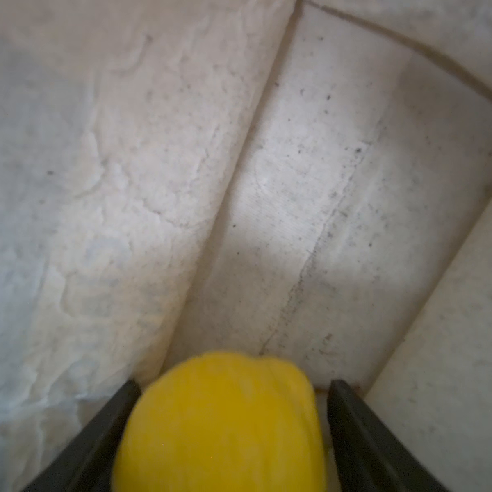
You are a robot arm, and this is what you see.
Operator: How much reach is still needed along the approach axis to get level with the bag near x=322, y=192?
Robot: 3.5 centimeters
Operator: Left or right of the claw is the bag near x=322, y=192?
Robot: right
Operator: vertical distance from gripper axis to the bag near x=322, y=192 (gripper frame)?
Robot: 5.7 centimeters up
